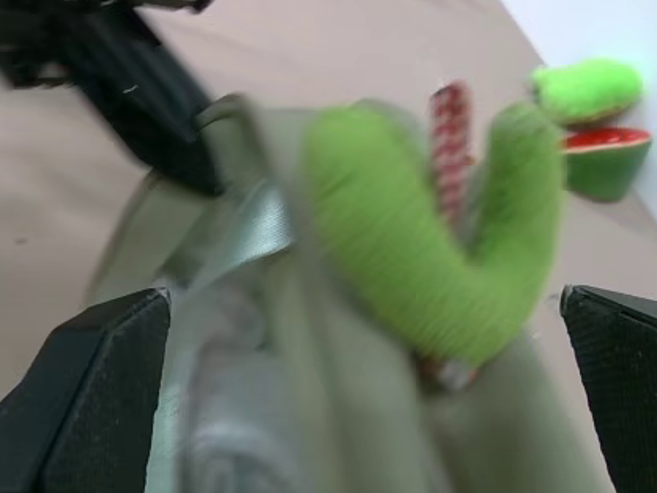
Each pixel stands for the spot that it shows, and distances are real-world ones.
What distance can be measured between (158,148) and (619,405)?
5.58 inches

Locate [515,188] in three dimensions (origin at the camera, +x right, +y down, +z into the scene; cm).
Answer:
(4.1, -1.3, 13.6)

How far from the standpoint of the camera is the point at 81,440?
0.065 meters

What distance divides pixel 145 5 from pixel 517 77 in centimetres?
56.1

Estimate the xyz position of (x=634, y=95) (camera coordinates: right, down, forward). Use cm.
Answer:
(32.0, -15.8, 65.8)

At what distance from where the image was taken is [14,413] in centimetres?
6.4

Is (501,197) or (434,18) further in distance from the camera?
(434,18)

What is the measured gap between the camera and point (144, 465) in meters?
0.088

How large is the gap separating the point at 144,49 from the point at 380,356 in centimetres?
12.0

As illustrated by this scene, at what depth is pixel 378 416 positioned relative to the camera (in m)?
0.123

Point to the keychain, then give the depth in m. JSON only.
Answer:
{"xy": [424, 241], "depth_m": 0.130}

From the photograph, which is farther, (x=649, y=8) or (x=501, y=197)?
(x=649, y=8)

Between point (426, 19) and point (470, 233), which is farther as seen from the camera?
point (426, 19)

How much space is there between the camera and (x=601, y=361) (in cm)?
9.4

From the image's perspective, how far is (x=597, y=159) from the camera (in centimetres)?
60.3

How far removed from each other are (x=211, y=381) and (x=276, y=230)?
52mm

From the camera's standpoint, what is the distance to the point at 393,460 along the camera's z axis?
0.394ft

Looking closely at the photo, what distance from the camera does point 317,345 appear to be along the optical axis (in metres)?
0.131
